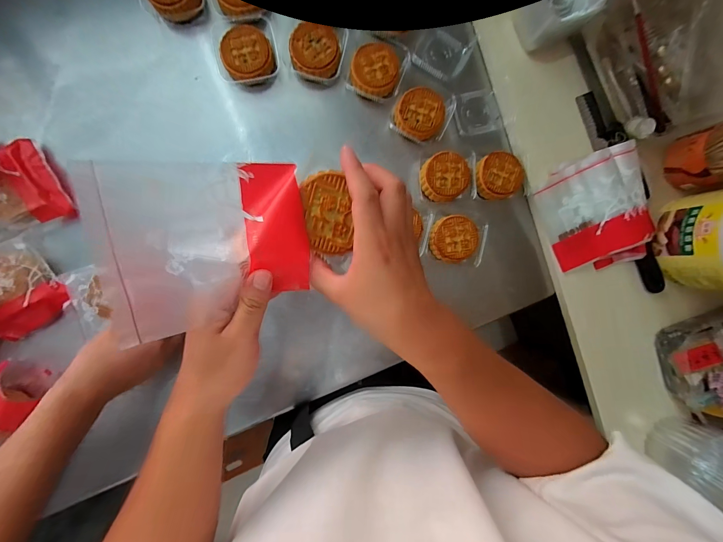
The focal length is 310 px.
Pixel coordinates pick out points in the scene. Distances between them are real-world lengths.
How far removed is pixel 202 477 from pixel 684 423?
26.56 inches

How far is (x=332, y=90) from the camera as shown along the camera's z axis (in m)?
0.447

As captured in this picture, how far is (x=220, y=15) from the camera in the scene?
422mm

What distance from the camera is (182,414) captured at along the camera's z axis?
0.718ft

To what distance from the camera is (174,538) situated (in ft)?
0.737

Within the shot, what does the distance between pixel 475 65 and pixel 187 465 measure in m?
0.587

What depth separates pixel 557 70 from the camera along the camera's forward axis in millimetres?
457

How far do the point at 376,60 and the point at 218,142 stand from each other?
25.1 centimetres

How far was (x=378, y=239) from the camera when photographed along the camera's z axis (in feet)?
0.703

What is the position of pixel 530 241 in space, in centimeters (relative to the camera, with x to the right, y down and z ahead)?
(26.6, -4.6, 48.4)

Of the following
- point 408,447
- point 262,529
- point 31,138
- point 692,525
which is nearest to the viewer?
point 692,525

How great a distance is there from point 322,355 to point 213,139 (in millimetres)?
354

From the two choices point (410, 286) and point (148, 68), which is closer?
point (410, 286)

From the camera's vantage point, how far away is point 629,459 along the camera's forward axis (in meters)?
0.229

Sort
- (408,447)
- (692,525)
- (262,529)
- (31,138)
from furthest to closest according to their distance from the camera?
(31,138) → (408,447) → (262,529) → (692,525)

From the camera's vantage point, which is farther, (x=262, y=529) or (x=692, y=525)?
(x=262, y=529)

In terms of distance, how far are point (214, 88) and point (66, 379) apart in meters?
0.405

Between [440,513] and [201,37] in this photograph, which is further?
[201,37]

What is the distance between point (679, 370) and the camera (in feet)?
1.512

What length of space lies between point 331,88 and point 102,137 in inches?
12.79

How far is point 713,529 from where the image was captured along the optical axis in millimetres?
189

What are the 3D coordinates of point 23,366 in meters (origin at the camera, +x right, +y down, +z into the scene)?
(-0.444, 0.125, 0.402)

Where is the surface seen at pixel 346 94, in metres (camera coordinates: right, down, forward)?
(-0.022, -0.258, 0.448)
